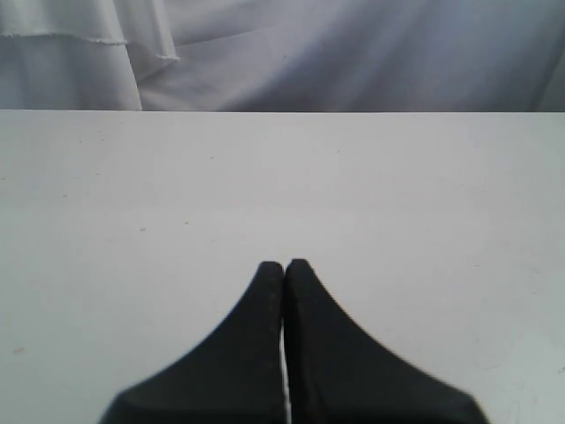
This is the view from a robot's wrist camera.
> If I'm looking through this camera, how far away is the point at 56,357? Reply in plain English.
Relative to the camera, the point at 56,357 sits at a depth of 12 inches.
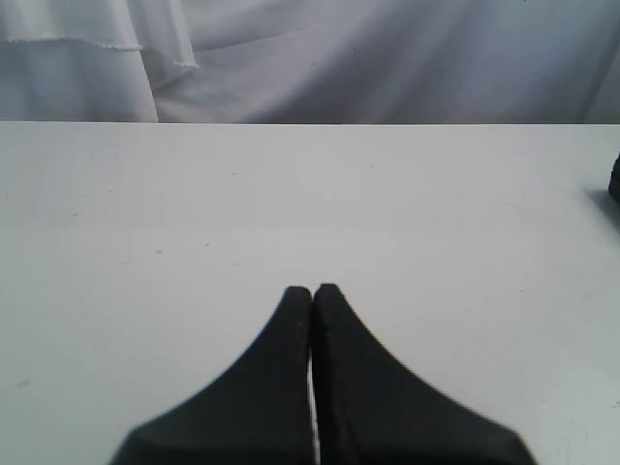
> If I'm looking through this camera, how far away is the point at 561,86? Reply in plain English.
Relative to the camera, the point at 561,86 sits at a depth of 35 inches.
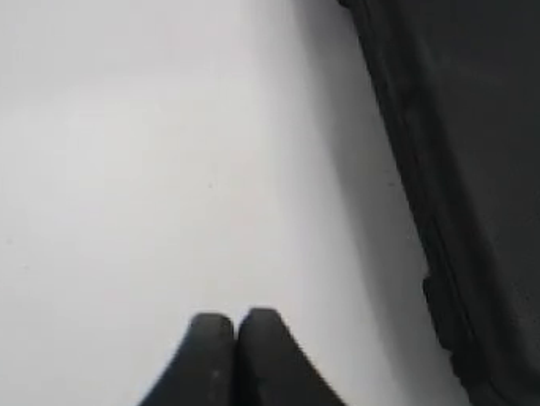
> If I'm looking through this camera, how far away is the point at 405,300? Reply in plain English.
Relative to the camera, the point at 405,300 sits at a depth of 13 inches.
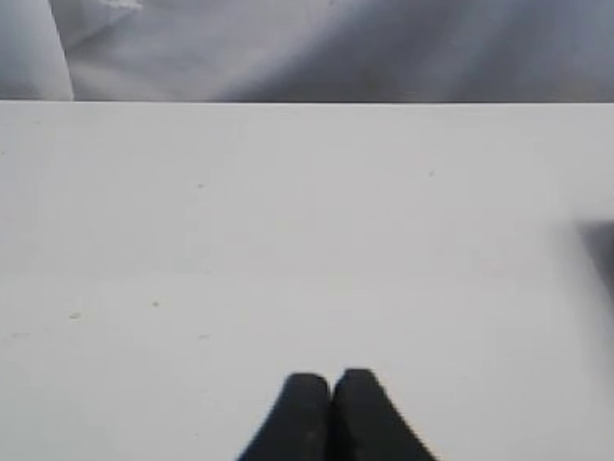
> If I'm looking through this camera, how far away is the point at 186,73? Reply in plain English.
Relative to the camera, the point at 186,73 sits at a depth of 35 inches.
